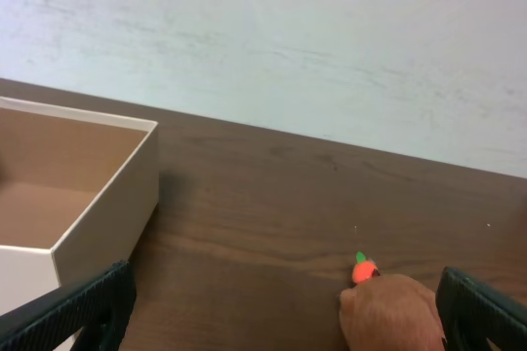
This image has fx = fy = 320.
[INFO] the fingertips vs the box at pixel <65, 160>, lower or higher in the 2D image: lower
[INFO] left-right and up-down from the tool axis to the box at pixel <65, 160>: 23.2 cm to the left and 5.5 cm down
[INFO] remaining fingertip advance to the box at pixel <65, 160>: 23.8 cm
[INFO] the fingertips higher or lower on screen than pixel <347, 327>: higher
